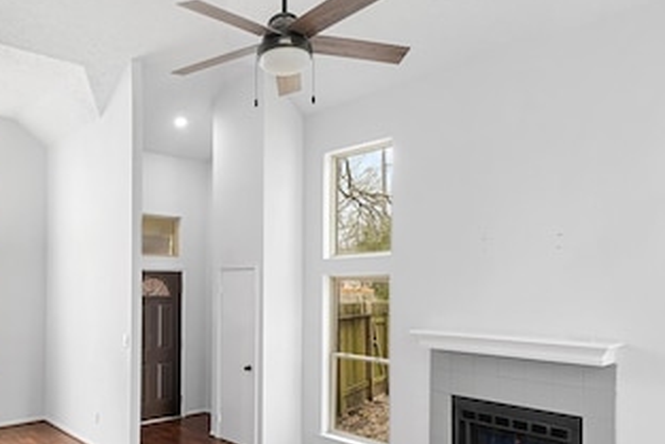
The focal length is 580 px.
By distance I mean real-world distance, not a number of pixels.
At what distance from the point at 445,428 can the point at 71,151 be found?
16.4ft

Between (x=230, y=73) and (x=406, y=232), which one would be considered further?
(x=230, y=73)

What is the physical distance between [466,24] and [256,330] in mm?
3287

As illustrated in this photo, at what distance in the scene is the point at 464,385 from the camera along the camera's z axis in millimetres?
4867

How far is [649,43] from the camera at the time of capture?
170 inches

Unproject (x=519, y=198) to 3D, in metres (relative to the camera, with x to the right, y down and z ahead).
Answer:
(1.37, -0.14, 4.75)

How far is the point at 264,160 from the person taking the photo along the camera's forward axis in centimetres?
594

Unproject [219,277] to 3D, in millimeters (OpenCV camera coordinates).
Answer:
(-1275, 628, 6360)

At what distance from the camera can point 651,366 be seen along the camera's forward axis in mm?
4057

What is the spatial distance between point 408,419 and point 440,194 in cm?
199

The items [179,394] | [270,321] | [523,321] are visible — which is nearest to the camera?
[523,321]

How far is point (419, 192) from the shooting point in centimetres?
534

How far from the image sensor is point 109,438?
5.49 m

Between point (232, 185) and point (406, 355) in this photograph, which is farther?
point (232, 185)

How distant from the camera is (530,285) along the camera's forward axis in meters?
4.62

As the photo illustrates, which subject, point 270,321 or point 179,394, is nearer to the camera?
point 270,321

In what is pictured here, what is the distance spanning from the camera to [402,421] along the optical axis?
5.22m

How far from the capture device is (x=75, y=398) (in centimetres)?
617

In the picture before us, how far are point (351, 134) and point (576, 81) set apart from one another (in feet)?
6.66

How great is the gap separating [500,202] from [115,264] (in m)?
3.56

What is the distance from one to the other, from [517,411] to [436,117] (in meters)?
2.48

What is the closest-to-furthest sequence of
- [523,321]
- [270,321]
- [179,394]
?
[523,321]
[270,321]
[179,394]

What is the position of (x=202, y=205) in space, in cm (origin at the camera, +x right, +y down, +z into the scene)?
(-181, -22, 793)
